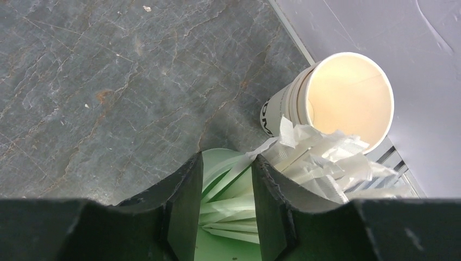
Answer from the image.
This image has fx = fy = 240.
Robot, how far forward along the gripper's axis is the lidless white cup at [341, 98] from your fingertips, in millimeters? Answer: approx. 106 millimeters
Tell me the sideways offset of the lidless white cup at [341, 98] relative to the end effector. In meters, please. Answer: right 0.123 meters
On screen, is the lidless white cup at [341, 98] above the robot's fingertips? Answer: yes
